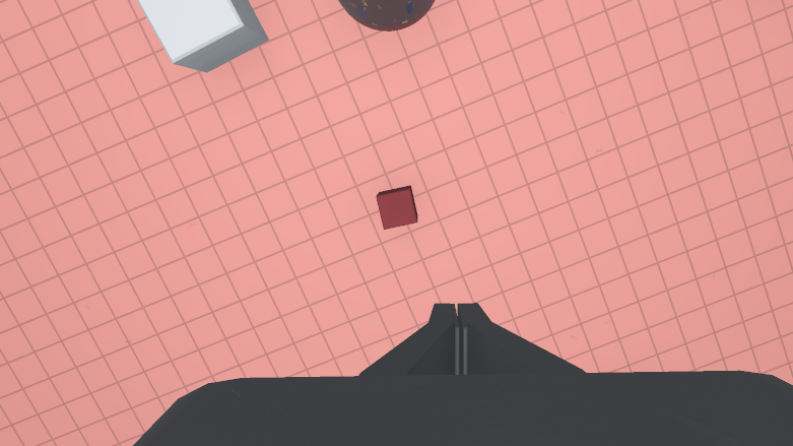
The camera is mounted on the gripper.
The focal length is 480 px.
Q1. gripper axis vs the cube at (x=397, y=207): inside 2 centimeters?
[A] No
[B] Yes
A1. [A] No

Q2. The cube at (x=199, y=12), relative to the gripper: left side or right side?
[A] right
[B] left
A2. [B] left

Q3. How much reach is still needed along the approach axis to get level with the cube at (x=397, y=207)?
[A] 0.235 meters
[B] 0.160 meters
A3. [B] 0.160 meters

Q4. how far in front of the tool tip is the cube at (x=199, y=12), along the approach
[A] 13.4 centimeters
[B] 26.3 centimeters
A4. [A] 13.4 centimeters

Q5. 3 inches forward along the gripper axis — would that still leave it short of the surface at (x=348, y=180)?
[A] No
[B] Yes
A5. [B] Yes

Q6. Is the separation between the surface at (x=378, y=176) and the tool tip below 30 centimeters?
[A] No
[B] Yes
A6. [B] Yes

